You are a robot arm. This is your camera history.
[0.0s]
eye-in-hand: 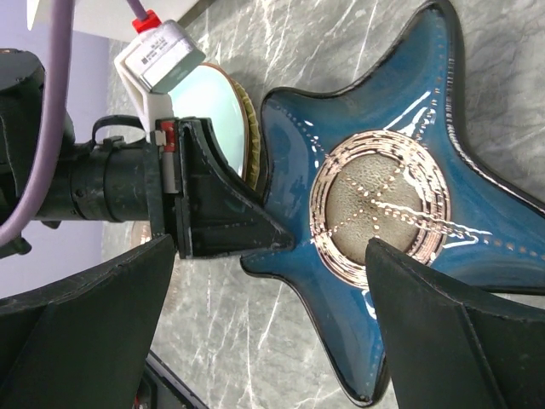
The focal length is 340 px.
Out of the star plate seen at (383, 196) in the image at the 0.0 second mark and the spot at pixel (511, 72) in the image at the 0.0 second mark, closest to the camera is the spot at pixel (511, 72) in the image at the 0.0 second mark.
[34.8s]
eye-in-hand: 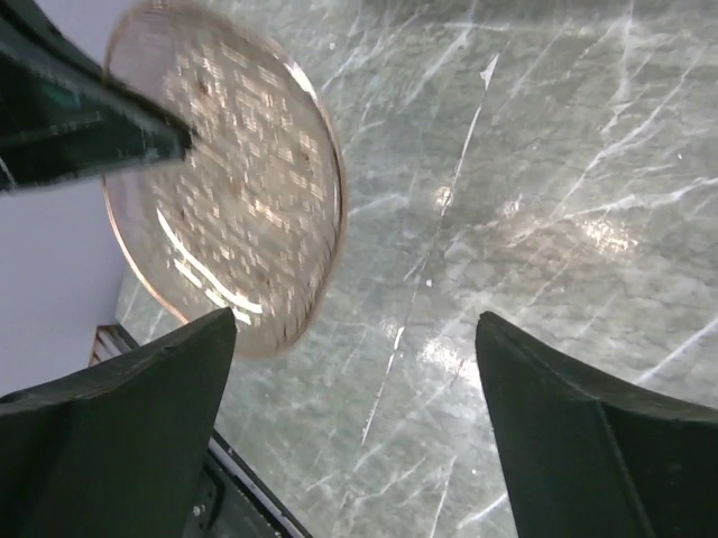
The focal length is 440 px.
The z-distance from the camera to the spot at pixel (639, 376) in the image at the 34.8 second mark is 9.8in.
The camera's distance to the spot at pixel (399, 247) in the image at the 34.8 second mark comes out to 14.1in.
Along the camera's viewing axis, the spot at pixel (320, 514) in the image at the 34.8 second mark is 15.4in out.
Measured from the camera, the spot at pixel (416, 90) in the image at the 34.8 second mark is 14.2in away.
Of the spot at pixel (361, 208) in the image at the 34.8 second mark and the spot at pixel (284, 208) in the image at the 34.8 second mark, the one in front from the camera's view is the spot at pixel (284, 208) in the image at the 34.8 second mark.
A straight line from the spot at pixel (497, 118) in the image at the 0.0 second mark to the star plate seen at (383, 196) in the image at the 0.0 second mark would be 3.0in long.
